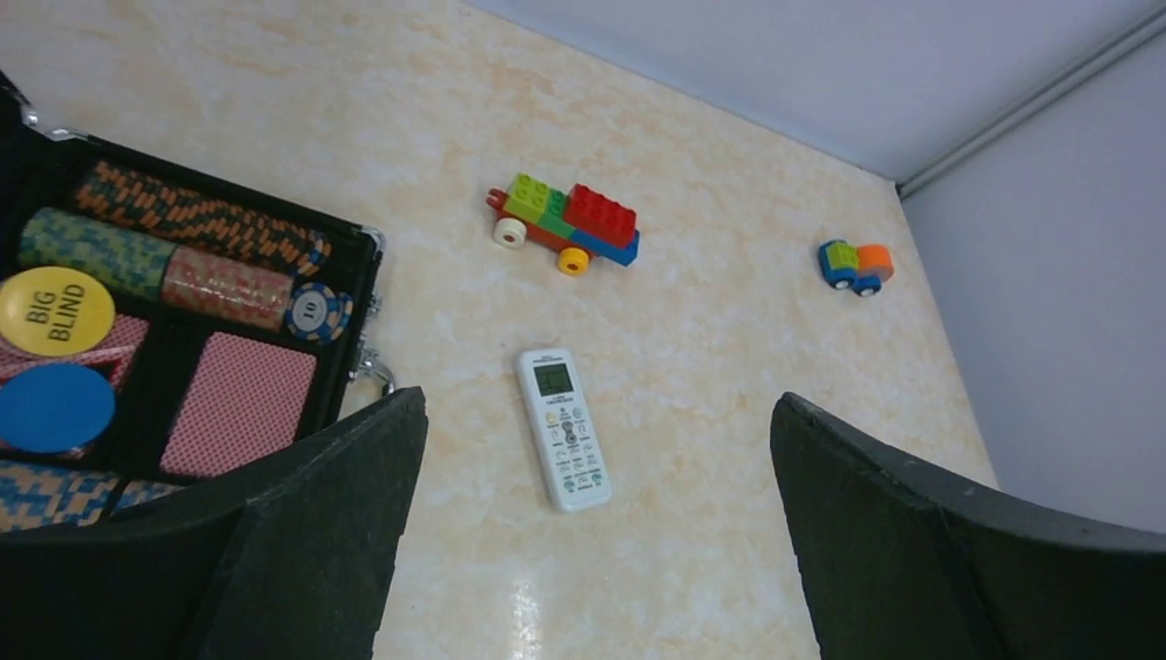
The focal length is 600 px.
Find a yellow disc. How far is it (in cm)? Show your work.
Position in the image: (55, 308)
Edges: (58, 267), (58, 358)
Size in pixels = 358 - 267 = 91 px
Real size: about 5.1 cm
Distance from the camera = focal length * real size / size in pixels = 600 * 5.1 / 91 = 33.6 cm
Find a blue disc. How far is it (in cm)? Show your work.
Position in the image: (51, 407)
Edges: (58, 363), (58, 454)
Size in pixels = 454 - 363 = 91 px
Real size: about 5.0 cm
Distance from the camera = focal length * real size / size in pixels = 600 * 5.0 / 91 = 33.0 cm
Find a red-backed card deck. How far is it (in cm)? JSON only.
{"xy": [249, 402], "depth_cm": 36.7}
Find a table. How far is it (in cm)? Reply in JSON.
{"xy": [715, 455], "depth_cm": 56.0}
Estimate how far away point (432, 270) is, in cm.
49.5
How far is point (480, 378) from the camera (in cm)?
47.5
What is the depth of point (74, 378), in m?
0.326
